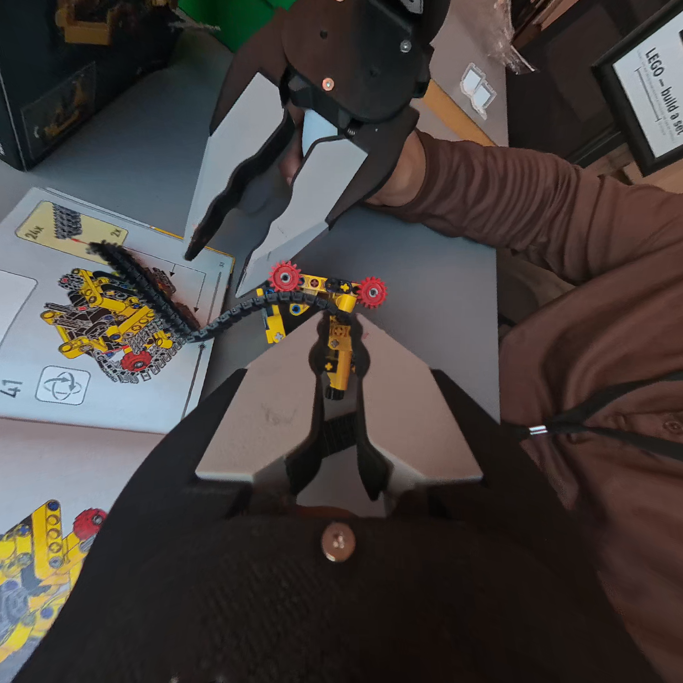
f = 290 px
Is the yellow digger at column 314, row 283 more in the foreground than the surface at column 565, row 57?
A. Yes B. No
A.
Who's farther from the camera here, the surface at column 298, row 214 or the surface at column 430, row 224?
A. the surface at column 430, row 224 B. the surface at column 298, row 214
A.
Find the real distance, not the image one, between the yellow digger at column 314, row 283 and the surface at column 430, row 224.
A. 21.9 centimetres B. 44.4 centimetres
A.
Depth to the surface at column 639, row 310, please.
A. 13.8 centimetres B. 30.1 centimetres
B.
What depth would a depth sensor at the camera report for the surface at column 156, row 151?
A. 38.4 centimetres B. 19.3 centimetres
B.
